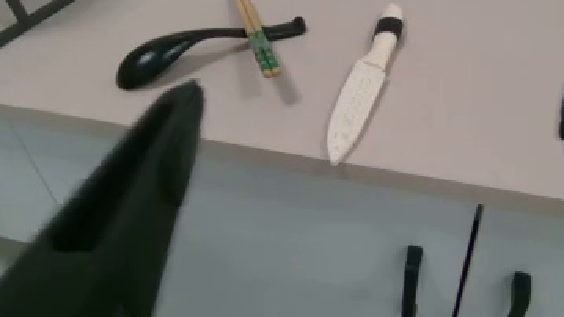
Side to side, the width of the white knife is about 30mm.
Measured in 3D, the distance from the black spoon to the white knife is 154mm.
